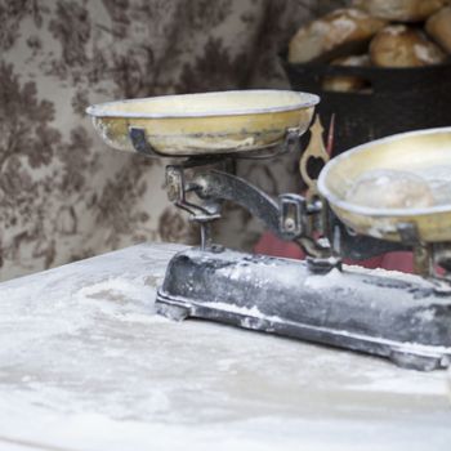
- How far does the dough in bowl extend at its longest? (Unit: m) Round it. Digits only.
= 0.1
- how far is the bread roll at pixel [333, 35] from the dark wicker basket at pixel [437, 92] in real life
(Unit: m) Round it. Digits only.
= 0.2
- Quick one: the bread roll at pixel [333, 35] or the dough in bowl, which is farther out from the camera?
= bread roll
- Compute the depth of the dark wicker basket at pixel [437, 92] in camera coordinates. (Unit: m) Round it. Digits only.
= 3.4
